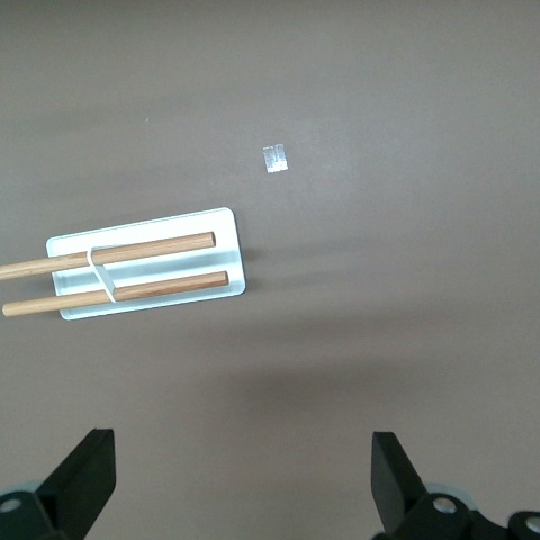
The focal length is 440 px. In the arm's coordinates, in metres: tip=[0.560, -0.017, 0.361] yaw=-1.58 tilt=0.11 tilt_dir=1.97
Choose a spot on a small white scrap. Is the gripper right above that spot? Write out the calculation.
Small white scrap: pixel (275, 156)
Spot straight below the gripper: (294, 286)
Gap right in the image ~ -0.021 m
Gap up in the image ~ 0.153 m
Image right, in the arm's axes = (cos(yaw), sin(yaw)) = (cos(-1.58), sin(-1.58)) = (-0.009, -1.000)
Image up, in the arm's axes = (-sin(yaw), cos(yaw)) = (1.000, -0.009)
Move = gap right * image right + gap up * image up = -0.021 * (-0.009, -1.000) + 0.153 * (1.000, -0.009) = (0.153, 0.020) m
Goal = tip + move = (0.560, -0.017) + (0.153, 0.020) = (0.713, 0.003) m
Distance to move = sqrt(0.153**2 + 0.020**2) = 0.154 m
Lined up (within 0.02 m)? 0.154 >= 0.02, so no
